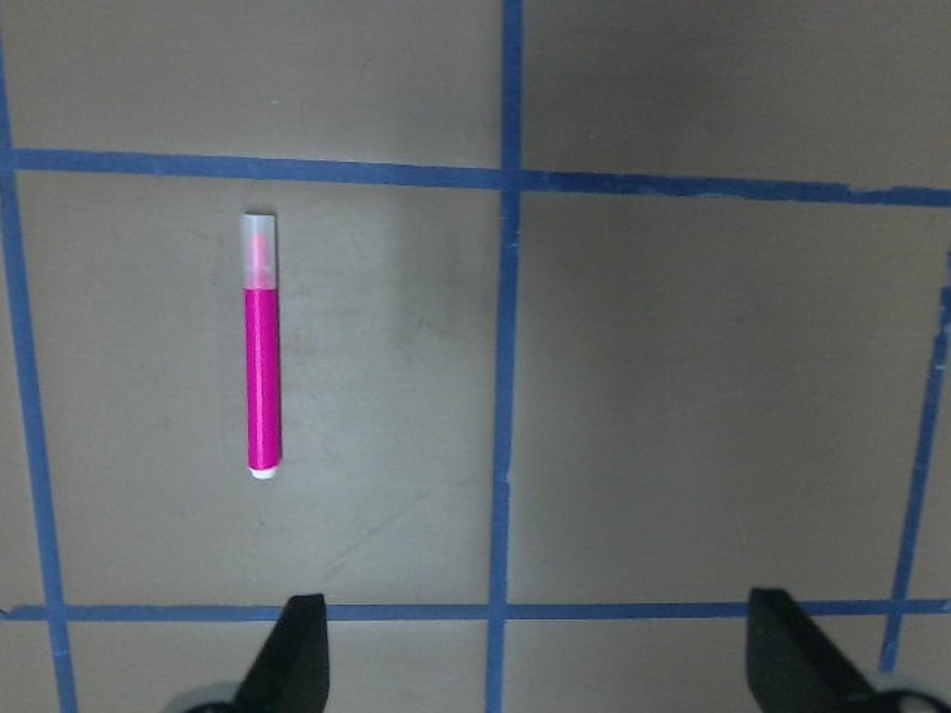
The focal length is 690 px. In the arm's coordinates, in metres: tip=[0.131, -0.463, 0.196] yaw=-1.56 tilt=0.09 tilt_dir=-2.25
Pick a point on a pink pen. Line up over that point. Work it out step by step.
Pink pen: pixel (262, 340)
Where the gripper would land: (476, 399)
Gap right in the picture: about -0.108 m
Gap up in the picture: about 0.036 m
Picture right, in the arm's axes = (cos(yaw), sin(yaw)) = (cos(-1.56), sin(-1.56)) = (0.011, -1.000)
Picture up, in the arm's axes = (-sin(yaw), cos(yaw)) = (1.000, 0.011)
Move = gap right * picture right + gap up * picture up = -0.108 * (0.011, -1.000) + 0.036 * (1.000, 0.011) = (0.035, 0.108) m
Target = tip + move = (0.131, -0.463) + (0.035, 0.108) = (0.166, -0.355) m
Length of the move = sqrt(0.035^2 + 0.108^2) = 0.114 m
Already lined up (within 0.02 m)? 0.114 >= 0.02, so no
